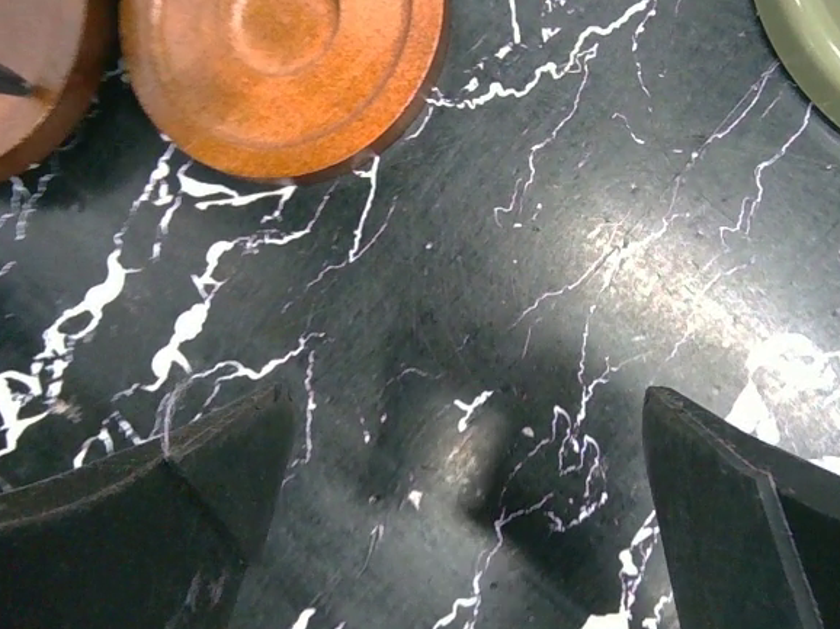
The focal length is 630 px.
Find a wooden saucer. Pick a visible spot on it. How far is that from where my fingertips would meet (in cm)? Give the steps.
Where the fingertips would meet: pixel (463, 400), depth ≈ 14.9 cm
Wooden saucer: pixel (284, 58), depth ≈ 20.4 cm
Forward = object depth - fingertip depth = 20.4 - 14.9 = 5.5 cm
Right of the fingertips ≈ -6.1 cm
Down from the fingertips ≈ -10.5 cm
Straight-line distance = sqrt(forward^2 + right^2 + down^2) = sqrt(5.5^2 + (-6.1)^2 + (-10.5)^2) = 13.3 cm
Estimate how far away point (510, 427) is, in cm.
20.2
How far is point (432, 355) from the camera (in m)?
0.20
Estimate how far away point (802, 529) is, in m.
0.07
